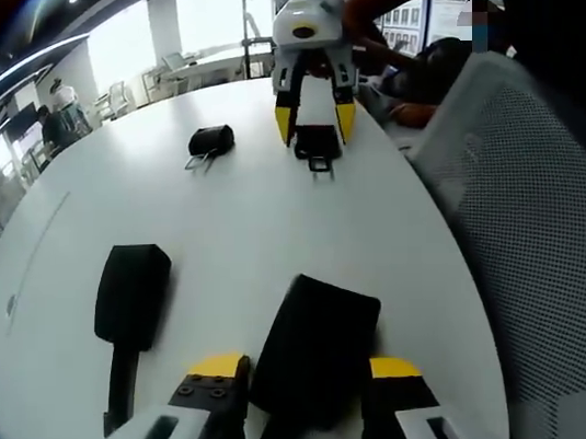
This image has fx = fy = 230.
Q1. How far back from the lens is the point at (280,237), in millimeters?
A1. About 174 millimeters.

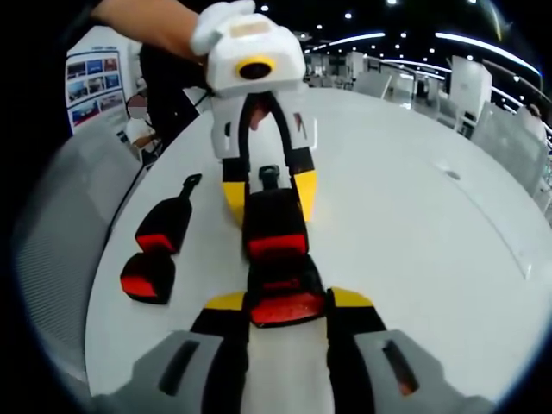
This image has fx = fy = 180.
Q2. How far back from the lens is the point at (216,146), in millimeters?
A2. About 151 millimeters.

